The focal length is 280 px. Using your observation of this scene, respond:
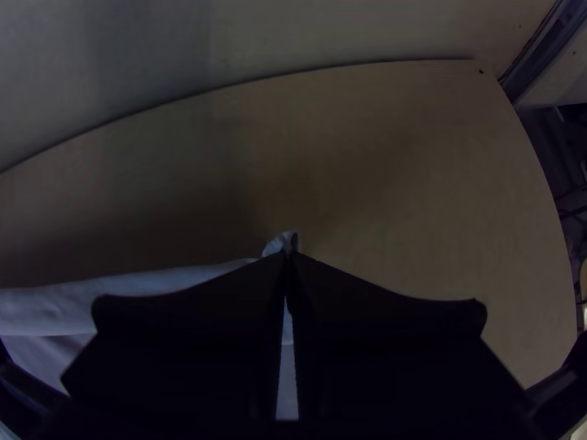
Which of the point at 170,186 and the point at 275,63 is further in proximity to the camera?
the point at 275,63

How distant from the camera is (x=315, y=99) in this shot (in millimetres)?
222

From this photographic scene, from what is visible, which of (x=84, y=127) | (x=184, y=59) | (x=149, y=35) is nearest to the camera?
(x=149, y=35)

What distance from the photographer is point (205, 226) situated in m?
0.197

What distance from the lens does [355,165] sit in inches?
8.26

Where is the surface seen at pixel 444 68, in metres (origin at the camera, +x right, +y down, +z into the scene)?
(0.166, -0.159, 0.238)

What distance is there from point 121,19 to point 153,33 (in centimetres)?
3.0

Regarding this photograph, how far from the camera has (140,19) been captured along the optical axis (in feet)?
0.468

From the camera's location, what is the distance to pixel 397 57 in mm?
247

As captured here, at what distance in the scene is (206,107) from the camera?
0.219m

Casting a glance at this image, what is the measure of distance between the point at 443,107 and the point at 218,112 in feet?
0.687

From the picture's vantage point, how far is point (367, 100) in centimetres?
22.3

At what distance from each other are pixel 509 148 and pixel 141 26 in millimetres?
353

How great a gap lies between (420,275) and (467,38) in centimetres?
26.9

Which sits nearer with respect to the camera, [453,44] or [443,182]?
[443,182]

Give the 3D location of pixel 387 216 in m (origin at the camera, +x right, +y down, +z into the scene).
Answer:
(0.070, -0.002, 0.202)

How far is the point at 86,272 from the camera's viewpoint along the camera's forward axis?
186 millimetres

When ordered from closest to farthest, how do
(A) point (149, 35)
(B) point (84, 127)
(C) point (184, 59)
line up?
(A) point (149, 35)
(C) point (184, 59)
(B) point (84, 127)

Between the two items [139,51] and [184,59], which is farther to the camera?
[184,59]

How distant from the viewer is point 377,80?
22.9cm

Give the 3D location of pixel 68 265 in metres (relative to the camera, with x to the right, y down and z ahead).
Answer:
(-0.195, 0.047, 0.186)

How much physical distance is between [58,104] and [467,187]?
390mm

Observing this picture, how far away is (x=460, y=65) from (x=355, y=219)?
227 mm
